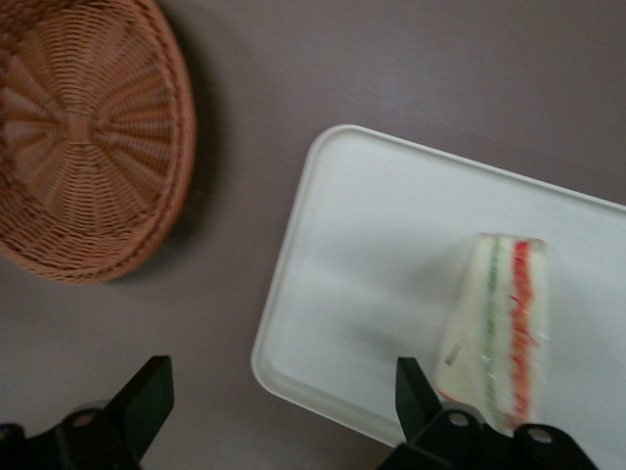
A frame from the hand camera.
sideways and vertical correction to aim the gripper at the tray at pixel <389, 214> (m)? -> right: 0.077, up: 0.046
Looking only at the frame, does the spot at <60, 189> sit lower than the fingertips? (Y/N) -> N
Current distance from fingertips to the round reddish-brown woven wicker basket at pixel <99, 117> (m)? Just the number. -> 0.331
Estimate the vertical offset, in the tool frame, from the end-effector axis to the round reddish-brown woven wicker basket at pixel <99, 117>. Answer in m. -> up: 0.136
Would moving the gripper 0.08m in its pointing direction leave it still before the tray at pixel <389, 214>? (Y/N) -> Y
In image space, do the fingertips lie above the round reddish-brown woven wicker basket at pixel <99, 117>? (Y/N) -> N
